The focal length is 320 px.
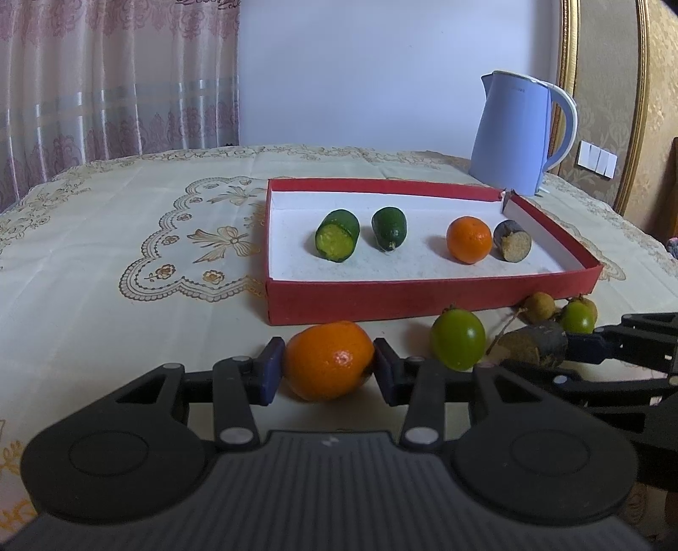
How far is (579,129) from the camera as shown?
737 millimetres

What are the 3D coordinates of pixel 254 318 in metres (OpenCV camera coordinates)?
(-0.048, 0.032, 0.195)

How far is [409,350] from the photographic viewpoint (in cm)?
18.0

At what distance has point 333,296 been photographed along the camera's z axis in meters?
0.181

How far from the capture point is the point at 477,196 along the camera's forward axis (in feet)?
1.223

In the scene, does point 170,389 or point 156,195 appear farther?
point 156,195

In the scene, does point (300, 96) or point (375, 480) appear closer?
point (375, 480)

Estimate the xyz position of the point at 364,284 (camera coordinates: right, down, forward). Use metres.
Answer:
(0.019, 0.009, 0.178)

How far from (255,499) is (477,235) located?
0.864 feet

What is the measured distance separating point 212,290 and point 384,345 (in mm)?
137

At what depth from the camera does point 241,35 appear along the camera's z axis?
1.006 m

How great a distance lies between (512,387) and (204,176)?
1.537 feet

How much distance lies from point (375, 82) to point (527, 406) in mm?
1197

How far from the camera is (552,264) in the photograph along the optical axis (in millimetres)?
287

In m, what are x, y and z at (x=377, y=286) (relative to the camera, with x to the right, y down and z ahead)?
(0.027, 0.010, 0.181)

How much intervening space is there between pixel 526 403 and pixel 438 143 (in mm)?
1183

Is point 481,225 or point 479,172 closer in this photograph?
point 481,225

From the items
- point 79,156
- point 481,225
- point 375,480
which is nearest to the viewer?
point 375,480

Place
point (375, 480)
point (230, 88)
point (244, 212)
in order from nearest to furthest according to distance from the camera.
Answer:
point (375, 480)
point (244, 212)
point (230, 88)

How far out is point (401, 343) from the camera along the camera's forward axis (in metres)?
0.185

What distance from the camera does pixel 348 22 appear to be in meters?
0.904

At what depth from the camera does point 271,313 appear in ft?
0.605

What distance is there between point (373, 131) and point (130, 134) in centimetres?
86.1
